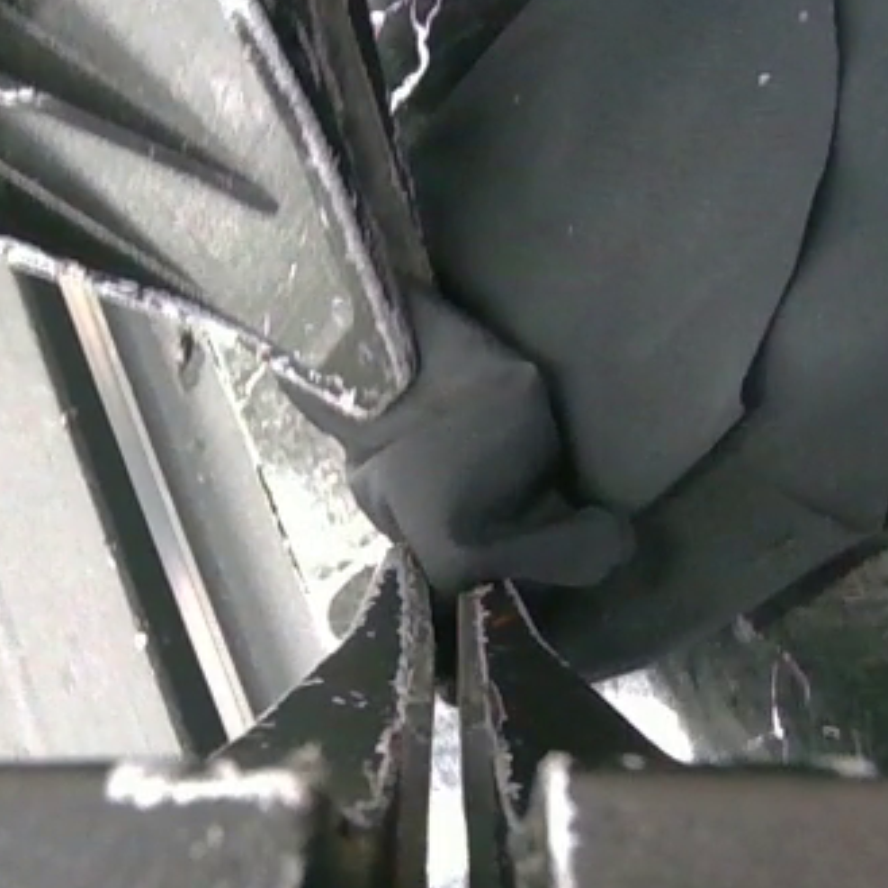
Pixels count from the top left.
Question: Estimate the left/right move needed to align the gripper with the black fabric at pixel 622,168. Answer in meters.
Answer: To line the gripper up with the black fabric at pixel 622,168, it needs to move 0.026 meters right.

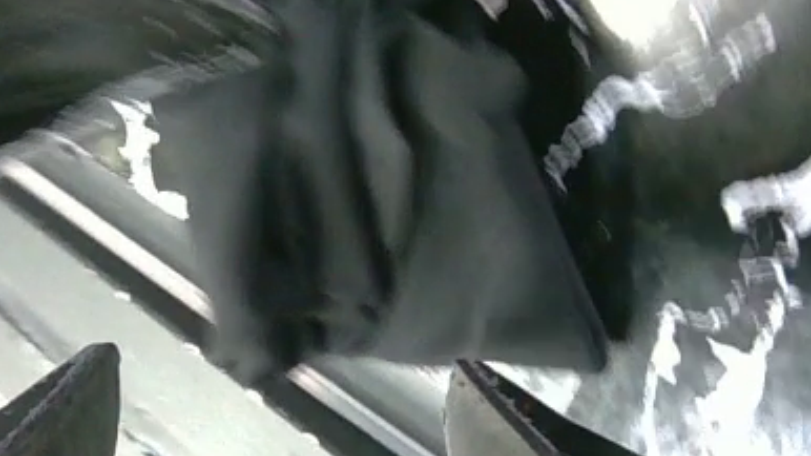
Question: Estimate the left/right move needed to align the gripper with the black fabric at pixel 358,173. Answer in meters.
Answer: To line the gripper up with the black fabric at pixel 358,173, it needs to move 0.016 meters right.

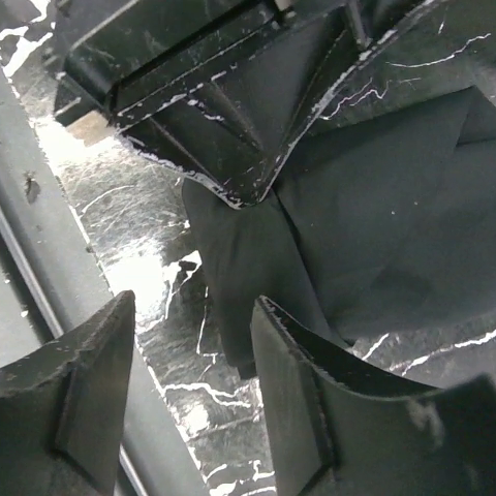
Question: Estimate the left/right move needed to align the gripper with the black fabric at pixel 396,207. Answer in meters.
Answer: To line the gripper up with the black fabric at pixel 396,207, it needs to move 0.087 meters right.

